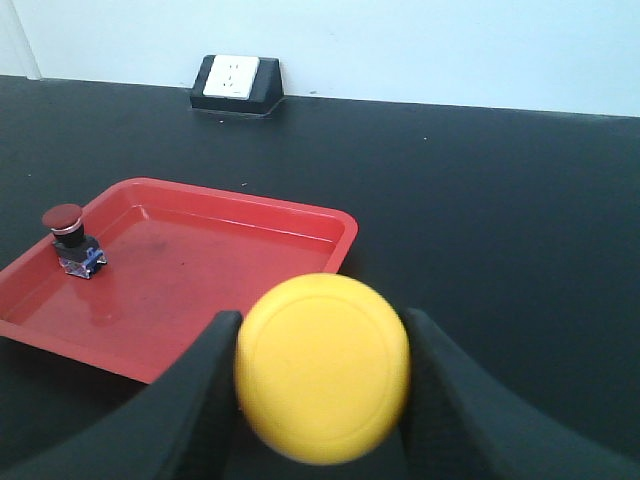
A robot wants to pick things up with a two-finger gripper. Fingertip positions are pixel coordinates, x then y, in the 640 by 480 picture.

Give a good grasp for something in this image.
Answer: [[41, 247], [100, 225]]

